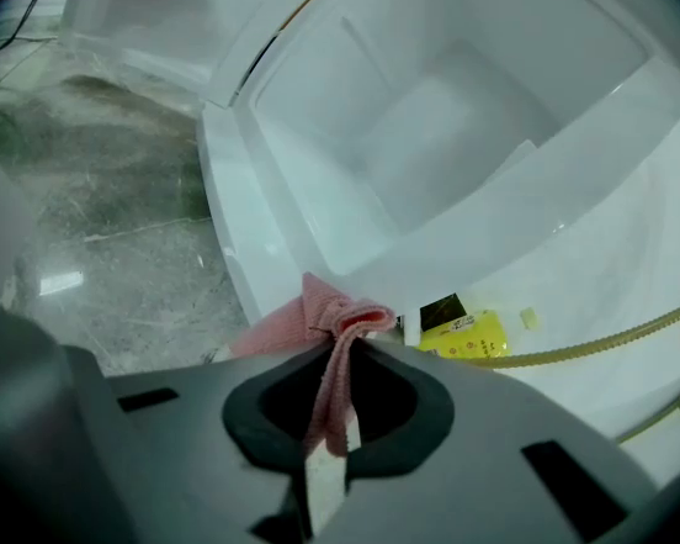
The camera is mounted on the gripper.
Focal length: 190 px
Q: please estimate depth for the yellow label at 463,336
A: Somewhere near 24.0 cm.
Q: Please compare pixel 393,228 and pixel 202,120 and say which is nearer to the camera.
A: Pixel 202,120 is in front.
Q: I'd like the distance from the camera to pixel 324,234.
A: It's about 15.0 cm away.
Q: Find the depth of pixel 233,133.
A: About 15.2 cm from the camera.
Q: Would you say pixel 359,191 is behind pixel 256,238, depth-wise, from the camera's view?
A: Yes.
